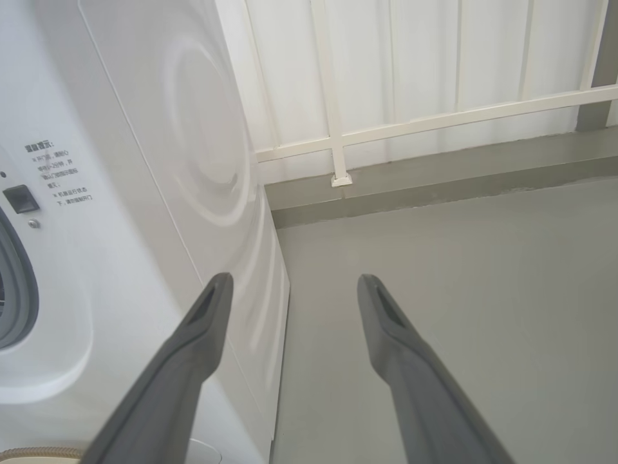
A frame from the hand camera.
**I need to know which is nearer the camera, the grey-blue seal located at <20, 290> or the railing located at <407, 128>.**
the grey-blue seal

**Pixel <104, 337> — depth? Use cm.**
approx. 28.3 cm

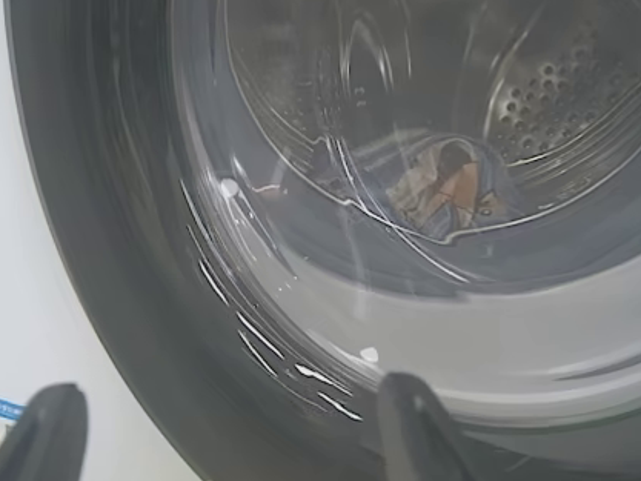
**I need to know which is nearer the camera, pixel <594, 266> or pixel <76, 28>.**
pixel <76, 28>

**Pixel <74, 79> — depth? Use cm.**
approx. 38.4 cm

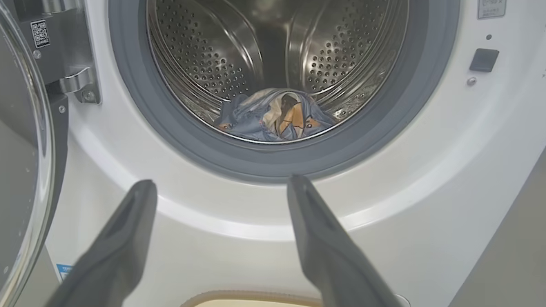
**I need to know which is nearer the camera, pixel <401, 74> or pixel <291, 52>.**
pixel <401, 74>

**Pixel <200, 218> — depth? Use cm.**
approx. 41.9 cm

